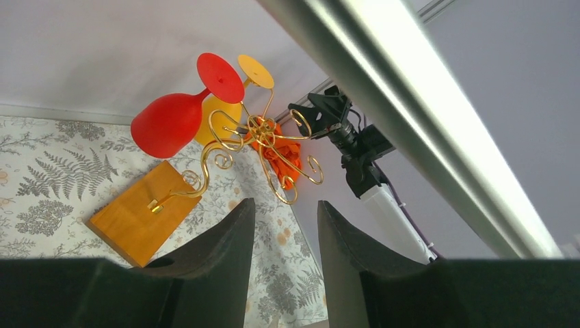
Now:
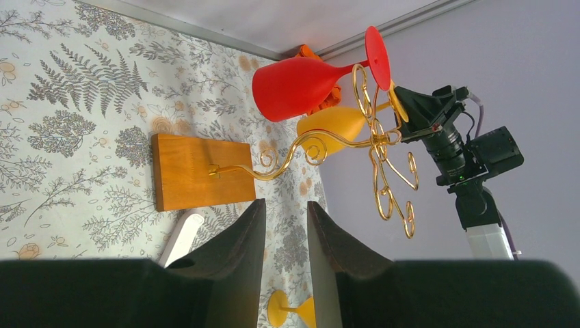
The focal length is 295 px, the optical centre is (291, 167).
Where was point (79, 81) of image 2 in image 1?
[59, 176]
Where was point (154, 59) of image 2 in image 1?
[123, 150]
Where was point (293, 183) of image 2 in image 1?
[269, 235]
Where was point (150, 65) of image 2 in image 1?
[119, 155]
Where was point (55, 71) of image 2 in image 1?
[39, 171]
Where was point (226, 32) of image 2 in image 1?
hidden
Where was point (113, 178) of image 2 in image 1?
[90, 248]
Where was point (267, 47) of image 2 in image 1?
hidden
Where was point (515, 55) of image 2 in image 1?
hidden
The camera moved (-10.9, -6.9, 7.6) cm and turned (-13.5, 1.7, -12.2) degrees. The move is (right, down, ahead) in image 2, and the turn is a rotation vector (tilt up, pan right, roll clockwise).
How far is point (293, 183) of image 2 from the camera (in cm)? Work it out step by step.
Same point in image 1: (269, 235)
Lens distortion: small
Corrected for the turn = (269, 235) rotated by (13.5, -1.7, 12.2) degrees = (255, 158)
Disparity in x = 255 − 293 = -38 px
Pixels from centre = 255 − 291 = -36 px
Depth = (focal length × move right − pixels from centre × move ahead) ÷ disparity = (295 × (-10.9) − (-36) × 7.6) ÷ (-38) = (-3215.5 − (-273.6)) ÷ (-38) = -2941.9 ÷ (-38) = 77.4 cm
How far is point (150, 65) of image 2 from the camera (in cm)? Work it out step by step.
Same point in image 1: (119, 155)
Lens distortion: small
Corrected for the turn = (119, 155) rotated by (13.5, -1.7, 12.2) degrees = (112, 42)
Disparity in x = 112 − 150 = -38 px
Pixels from centre = 112 − 291 = -179 px
Depth = (focal length × move right − pixels from centre × move ahead) ÷ disparity = (295 × (-10.9) − (-179) × 7.6) ÷ (-38) = (-3215.5 − (-1360.4)) ÷ (-38) = -1855.1 ÷ (-38) = 48.8 cm
